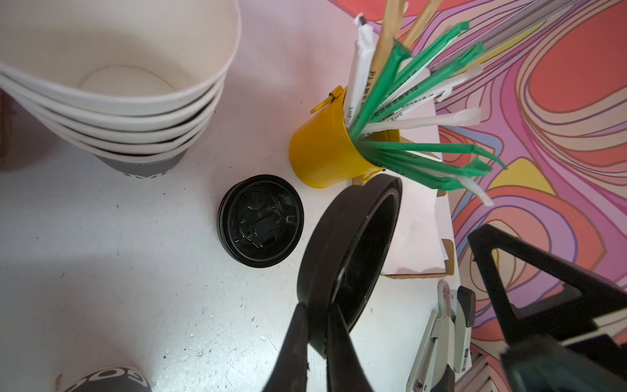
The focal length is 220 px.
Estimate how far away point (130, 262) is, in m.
0.20
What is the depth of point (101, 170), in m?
0.19
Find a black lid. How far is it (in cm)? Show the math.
Position in the image: (260, 213)
Opposite edges: (217, 221), (303, 221)
Size in the image = 303 - 217 = 86 px
Actual size ≈ 9.1 cm
Distance = focal length * actual size / size in the image = 220 * 9.1 / 86 = 23.3 cm
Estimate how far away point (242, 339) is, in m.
0.24
